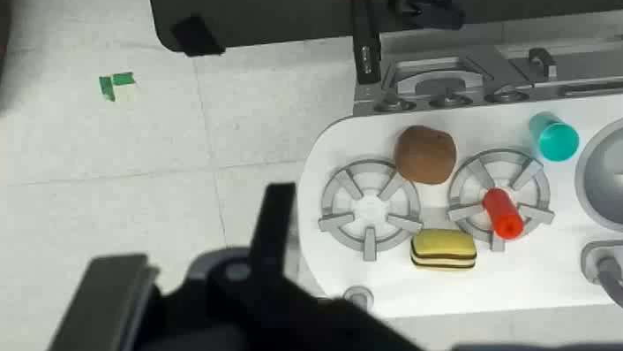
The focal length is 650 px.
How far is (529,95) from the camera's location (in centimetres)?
84.8

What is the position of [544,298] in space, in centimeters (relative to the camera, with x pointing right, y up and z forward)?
(33.2, -17.4, 90.9)

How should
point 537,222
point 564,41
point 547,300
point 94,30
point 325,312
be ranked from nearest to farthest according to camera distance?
point 325,312 < point 537,222 < point 547,300 < point 564,41 < point 94,30

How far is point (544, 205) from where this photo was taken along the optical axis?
0.843 metres

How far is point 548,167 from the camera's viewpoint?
83.0 centimetres

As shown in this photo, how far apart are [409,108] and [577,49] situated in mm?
536

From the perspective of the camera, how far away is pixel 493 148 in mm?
828

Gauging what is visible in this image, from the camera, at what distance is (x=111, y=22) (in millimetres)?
1295

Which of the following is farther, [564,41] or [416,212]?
[564,41]

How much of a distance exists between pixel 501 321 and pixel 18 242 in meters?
1.081

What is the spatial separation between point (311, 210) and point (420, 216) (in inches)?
5.85

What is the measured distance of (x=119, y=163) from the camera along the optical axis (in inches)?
55.16

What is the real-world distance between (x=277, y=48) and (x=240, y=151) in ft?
0.770

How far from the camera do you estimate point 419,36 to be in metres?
1.238

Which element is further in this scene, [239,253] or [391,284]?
[391,284]

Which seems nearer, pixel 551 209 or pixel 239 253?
pixel 239 253

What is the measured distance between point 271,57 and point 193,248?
0.468m

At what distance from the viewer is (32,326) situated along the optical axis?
157.9 centimetres

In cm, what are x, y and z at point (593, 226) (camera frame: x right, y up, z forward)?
(38.0, -6.9, 85.3)

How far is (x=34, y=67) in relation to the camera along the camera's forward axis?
1347mm

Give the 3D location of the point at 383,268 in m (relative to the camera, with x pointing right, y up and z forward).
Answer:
(0.101, -0.129, 0.908)

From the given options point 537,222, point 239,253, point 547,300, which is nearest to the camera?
point 239,253

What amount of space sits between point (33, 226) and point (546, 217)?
1.119m
